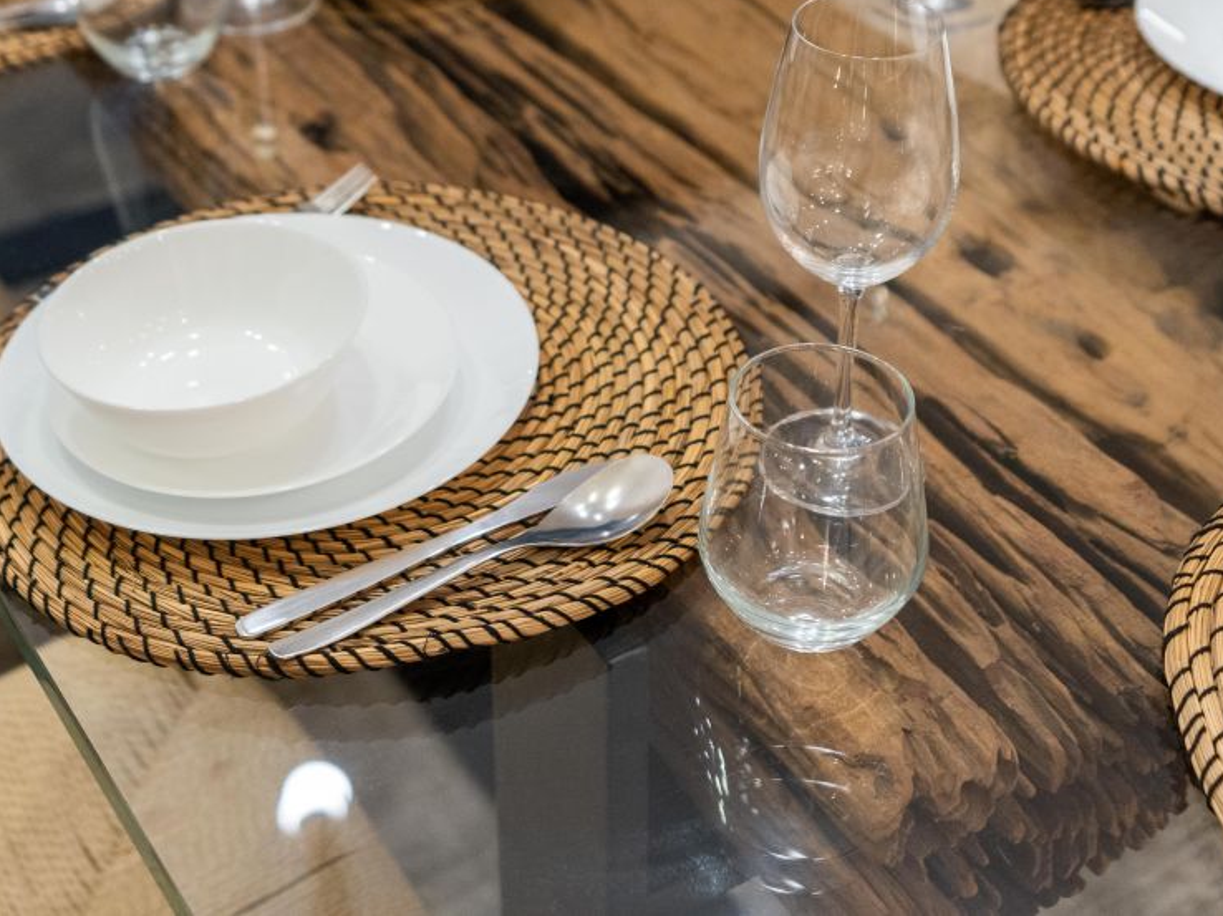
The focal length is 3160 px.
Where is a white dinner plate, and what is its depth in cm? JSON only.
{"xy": [337, 497], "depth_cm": 141.1}
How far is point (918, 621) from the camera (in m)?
1.364
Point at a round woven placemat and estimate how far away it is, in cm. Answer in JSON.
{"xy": [575, 413], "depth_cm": 146.9}
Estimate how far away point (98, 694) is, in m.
1.340
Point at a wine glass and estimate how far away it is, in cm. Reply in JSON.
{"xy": [860, 141], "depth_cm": 137.3}
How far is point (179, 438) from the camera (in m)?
1.400
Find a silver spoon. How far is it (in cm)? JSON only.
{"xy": [559, 529], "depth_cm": 138.6}
